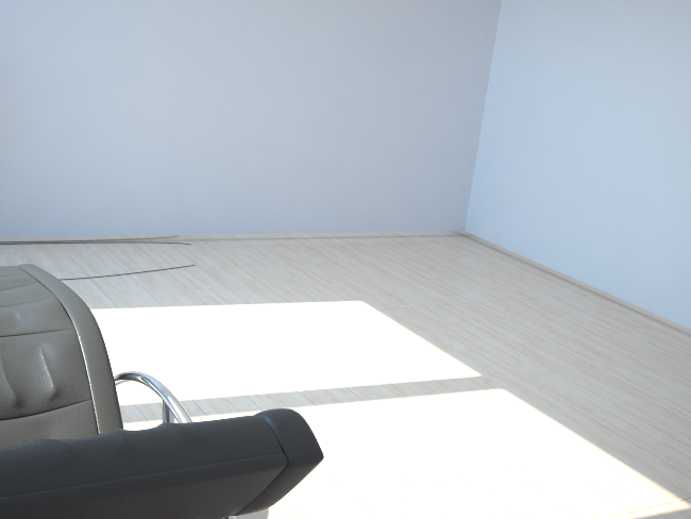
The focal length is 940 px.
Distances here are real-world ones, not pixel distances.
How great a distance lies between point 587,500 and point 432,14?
4.54m

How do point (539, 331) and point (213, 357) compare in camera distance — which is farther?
point (539, 331)

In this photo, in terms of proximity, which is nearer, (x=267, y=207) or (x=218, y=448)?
(x=218, y=448)

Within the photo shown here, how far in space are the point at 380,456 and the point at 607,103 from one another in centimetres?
374

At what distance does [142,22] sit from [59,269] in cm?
168

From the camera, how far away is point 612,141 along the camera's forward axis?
654 centimetres

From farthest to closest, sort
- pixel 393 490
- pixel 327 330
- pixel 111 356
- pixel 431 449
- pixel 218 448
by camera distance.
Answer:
pixel 327 330 > pixel 111 356 > pixel 431 449 > pixel 393 490 > pixel 218 448

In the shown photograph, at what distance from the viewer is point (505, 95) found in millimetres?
7508

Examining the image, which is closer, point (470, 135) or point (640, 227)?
point (640, 227)

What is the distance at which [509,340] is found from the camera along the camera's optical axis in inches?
215

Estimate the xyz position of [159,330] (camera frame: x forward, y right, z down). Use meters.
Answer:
(4.95, -0.96, 0.37)

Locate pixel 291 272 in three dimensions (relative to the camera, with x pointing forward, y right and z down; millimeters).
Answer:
(6274, -353, 88)

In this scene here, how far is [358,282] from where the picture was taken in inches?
246

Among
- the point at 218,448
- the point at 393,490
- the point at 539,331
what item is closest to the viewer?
the point at 218,448

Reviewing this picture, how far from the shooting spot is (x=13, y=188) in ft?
19.8

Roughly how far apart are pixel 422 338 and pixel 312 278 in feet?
3.80

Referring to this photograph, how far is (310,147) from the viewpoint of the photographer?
7.02 m

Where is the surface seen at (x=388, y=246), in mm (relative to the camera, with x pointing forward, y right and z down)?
(7316, 336, -103)

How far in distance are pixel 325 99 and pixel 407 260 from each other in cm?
133

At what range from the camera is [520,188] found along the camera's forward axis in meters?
7.39

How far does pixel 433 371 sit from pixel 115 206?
2697 mm

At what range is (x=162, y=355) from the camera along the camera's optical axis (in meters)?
4.62

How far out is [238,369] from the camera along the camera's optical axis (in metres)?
4.56
